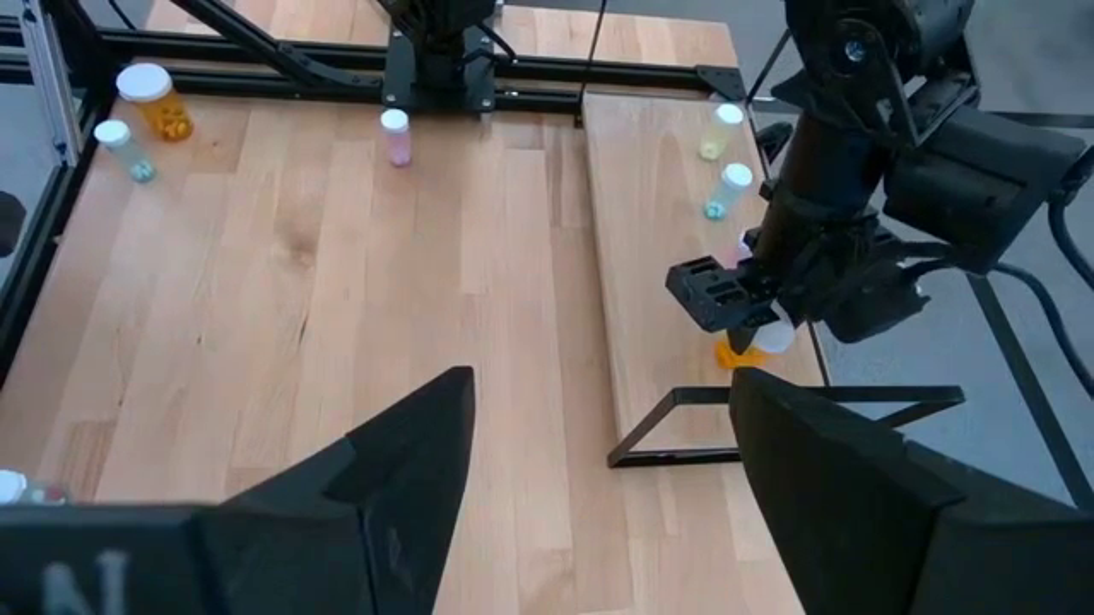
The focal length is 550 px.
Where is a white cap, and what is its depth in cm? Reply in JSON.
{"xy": [142, 82], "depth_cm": 53.3}
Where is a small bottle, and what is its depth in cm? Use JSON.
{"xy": [111, 130], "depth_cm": 50.9}
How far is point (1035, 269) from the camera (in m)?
1.777
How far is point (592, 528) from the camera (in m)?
0.464
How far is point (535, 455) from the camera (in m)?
0.486
